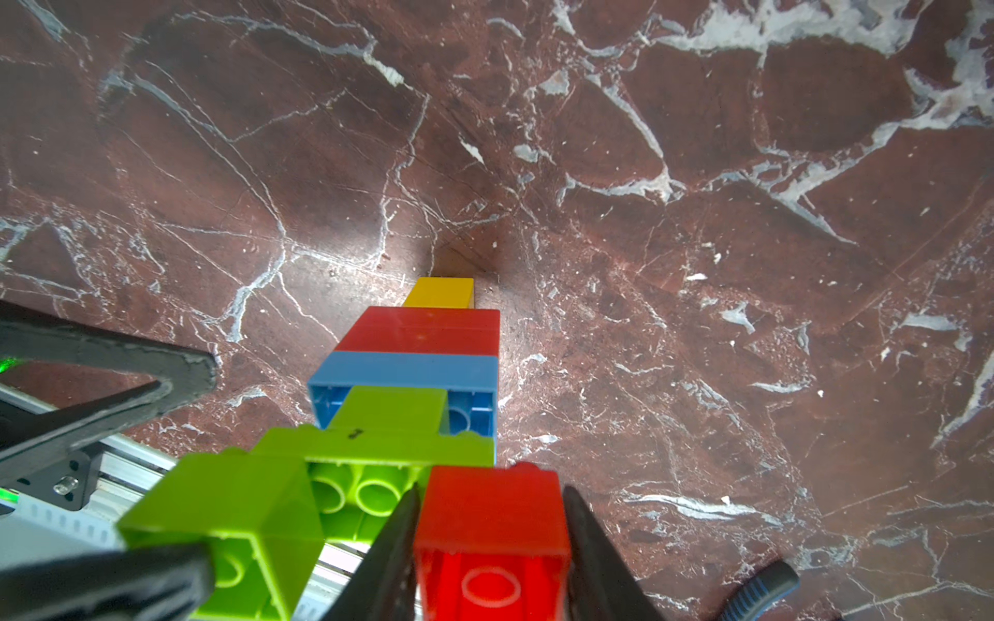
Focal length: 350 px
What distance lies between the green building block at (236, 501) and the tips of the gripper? It's 2.4 inches.
